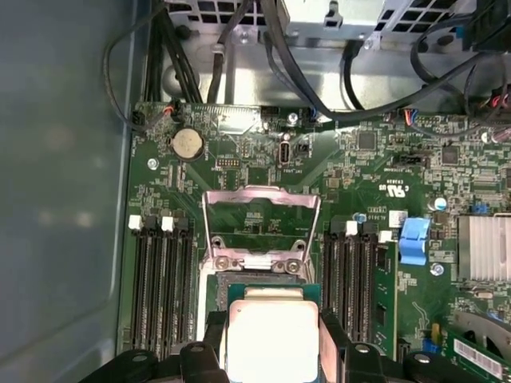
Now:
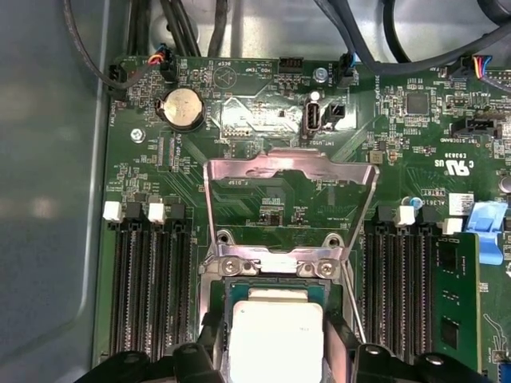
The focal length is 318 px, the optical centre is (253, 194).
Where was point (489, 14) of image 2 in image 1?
[420, 75]
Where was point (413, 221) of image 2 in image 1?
[356, 232]
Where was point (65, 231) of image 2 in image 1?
[101, 237]
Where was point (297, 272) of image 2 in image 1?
[271, 269]
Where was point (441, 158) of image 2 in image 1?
[383, 183]
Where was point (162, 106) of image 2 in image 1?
[172, 142]
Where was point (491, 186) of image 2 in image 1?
[421, 205]
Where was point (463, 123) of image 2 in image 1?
[398, 158]
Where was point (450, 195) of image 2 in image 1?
[390, 211]
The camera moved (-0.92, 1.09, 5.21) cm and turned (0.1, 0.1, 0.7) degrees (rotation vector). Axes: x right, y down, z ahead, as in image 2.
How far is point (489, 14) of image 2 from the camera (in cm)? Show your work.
Same point in image 1: (420, 75)
Lens distortion: small
Without the rotation = (420, 75) rotated by (-0.1, -0.1, -0.7) degrees = (418, 74)
Shift in x = 418 - 489 = -71 px
Pixels from centre = 418 - 253 = 165 px
Depth = (focal length * move right - pixels from centre * move ahead) / shift = (318 * (-0.92) - 165 * 5.21) / (-71) = (-292.56 - 859.65) / (-71) = -1152.21 / (-71) = 16.2 cm
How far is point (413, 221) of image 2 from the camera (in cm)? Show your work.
Same point in image 1: (356, 232)
Lens distortion: small
Without the rotation = (356, 232) rotated by (-0.1, -0.1, -0.7) degrees = (356, 231)
Shift in x = 356 - 413 = -57 px
Pixels from centre = 356 - 253 = 103 px
Depth = (focal length * move right - pixels from centre * move ahead) / shift = (318 * (-0.92) - 103 * 5.21) / (-57) = (-292.56 - 536.63) / (-57) = -829.19 / (-57) = 14.5 cm
